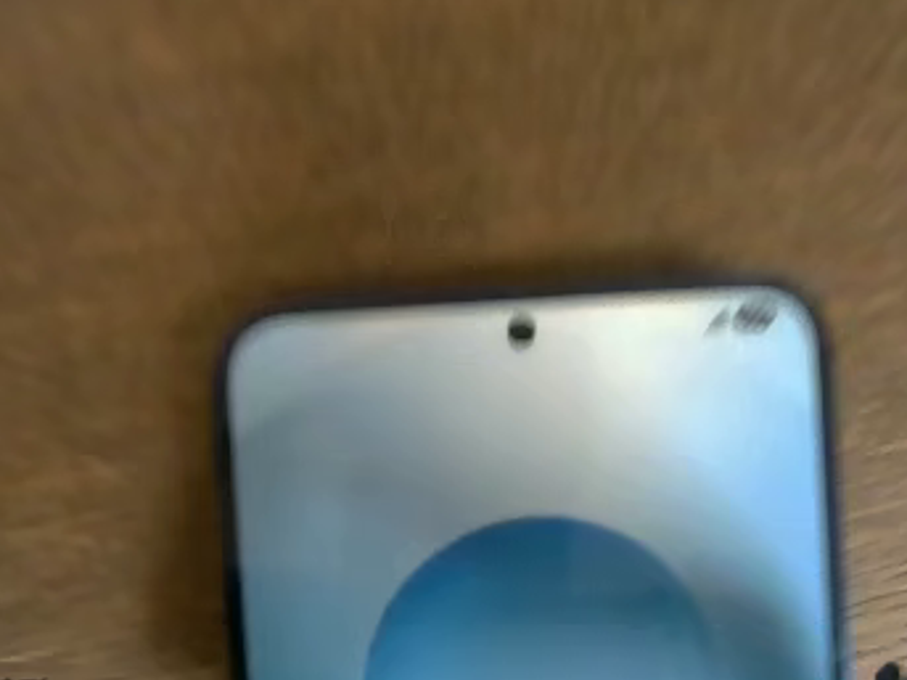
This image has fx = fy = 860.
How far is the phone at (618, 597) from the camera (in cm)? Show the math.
True span ≈ 7.3 cm
Opposite edges: (230, 612), (835, 590)
Apparent span = √((835 - 230)² + (612 - 590)²) = 605 px
Depth = focal length · true span / apparent span = 860 · 7.3 / 605 = 10.4 cm
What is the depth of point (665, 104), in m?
0.112
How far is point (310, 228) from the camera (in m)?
0.111
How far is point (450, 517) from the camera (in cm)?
10.2
